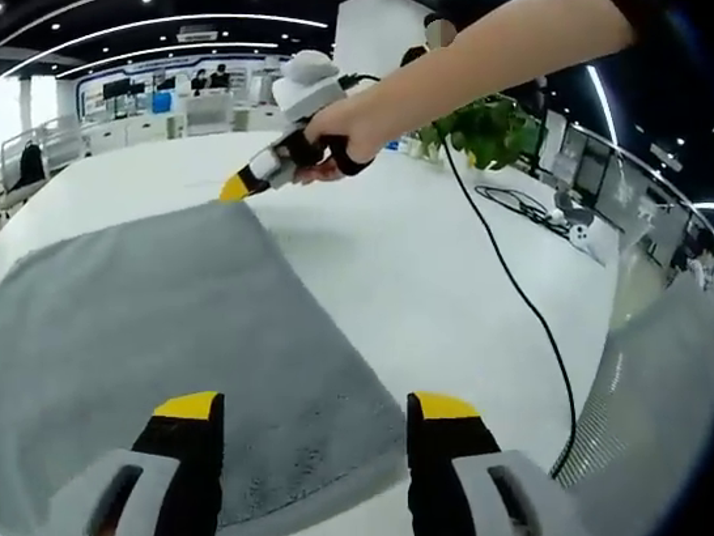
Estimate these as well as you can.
<question>Give me the range from the camera to the worktop at (441, 279).</question>
<answer>11.5 inches</answer>
<question>which one closer to camera, the towel at (166, 331) or the spot at pixel (430, 277)?</question>
<answer>the towel at (166, 331)</answer>
<question>Tell me the distance between the camera and the spot at pixel (446, 224).</question>
<answer>16.8 inches</answer>
<question>Can you tell me which is farther away, the spot at pixel (525, 118) or the spot at pixel (237, 256)?</question>
<answer>the spot at pixel (525, 118)</answer>
<question>Depth-wise, the spot at pixel (277, 239) or the spot at pixel (360, 422): which comes first?</question>
<answer>the spot at pixel (360, 422)</answer>
<question>Depth reading at the spot at pixel (391, 305)?</question>
<answer>9.5 inches</answer>
<question>Give the 3D distance separating the towel at (166, 331) and the spot at pixel (237, 256).</question>
<answer>4.3 inches</answer>
